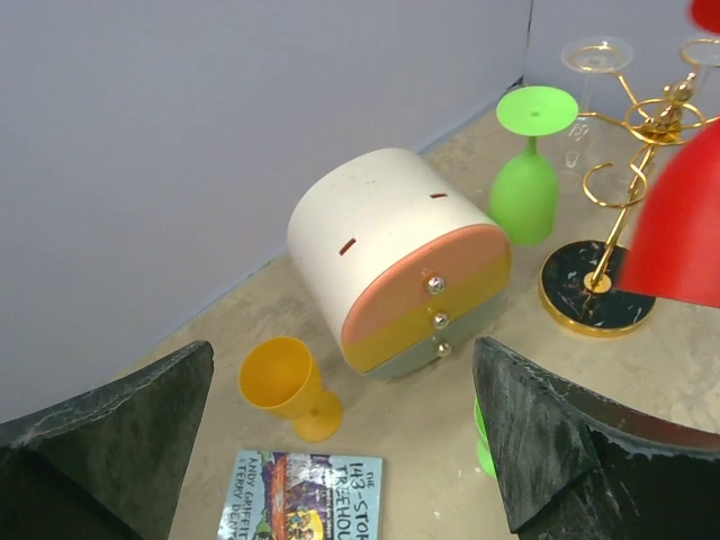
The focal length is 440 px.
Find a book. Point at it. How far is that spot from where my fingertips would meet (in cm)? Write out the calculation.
Where the fingertips would meet: pixel (341, 347), depth: about 14.8 cm
Book: pixel (286, 495), depth: about 54.3 cm
Ahead = object depth - fingertip depth = 54.3 - 14.8 = 39.5 cm
Right of the fingertips: about -9.1 cm
Down from the fingertips: about 25.2 cm
Distance = sqrt(ahead^2 + right^2 + down^2) = sqrt(39.5^2 + (-9.1)^2 + 25.2^2) = 47.7 cm
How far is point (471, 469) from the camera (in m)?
0.539
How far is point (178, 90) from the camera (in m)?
0.542
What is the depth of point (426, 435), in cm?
57.2
